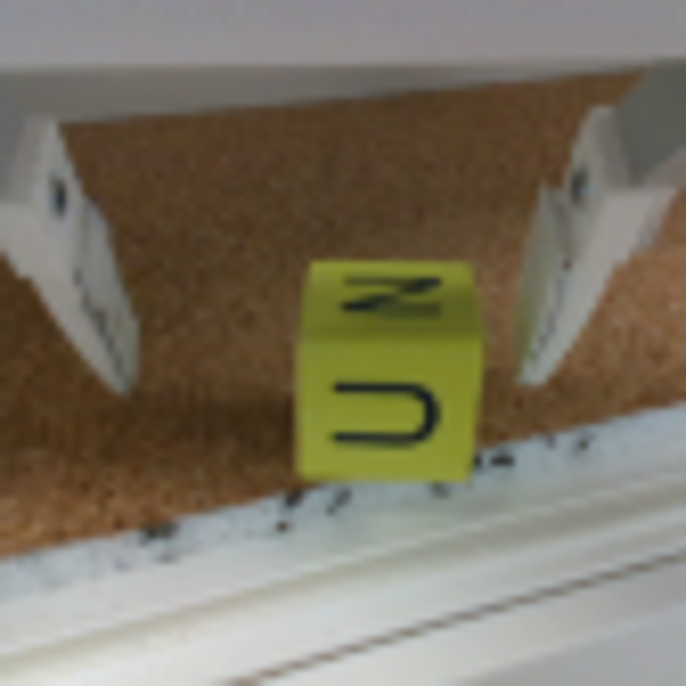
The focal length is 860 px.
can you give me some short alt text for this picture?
a yellow block with black letters sits between two pale gripper fingers on a speckled brown surface.
What's the camera depth reading for the yellow block located at <387, 371>? Use cm.
approximately 15.2 centimetres
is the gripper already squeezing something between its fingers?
no, the fingers are open
How far away does point <265, 583> sit from the point where this was shot? Use cm.
approximately 18.2 centimetres
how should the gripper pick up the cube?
close both fingers gently on its sides
